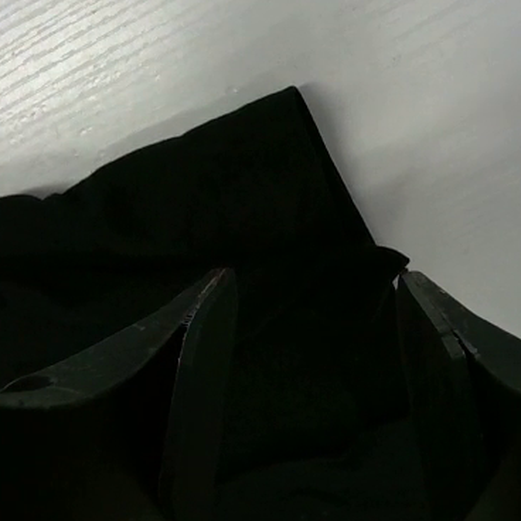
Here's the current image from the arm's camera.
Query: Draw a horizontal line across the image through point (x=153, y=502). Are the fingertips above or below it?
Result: Above.
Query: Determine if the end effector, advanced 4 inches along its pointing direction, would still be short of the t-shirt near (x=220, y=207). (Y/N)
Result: N.
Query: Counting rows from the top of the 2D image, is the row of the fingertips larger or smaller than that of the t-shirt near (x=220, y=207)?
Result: Larger.
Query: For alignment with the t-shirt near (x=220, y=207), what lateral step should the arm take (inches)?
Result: left by 1.2
